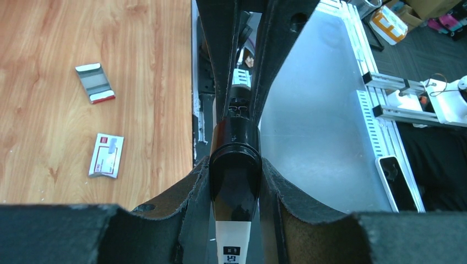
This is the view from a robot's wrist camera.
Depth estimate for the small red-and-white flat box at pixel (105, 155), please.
36.5 cm
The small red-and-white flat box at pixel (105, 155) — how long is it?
6.4 cm
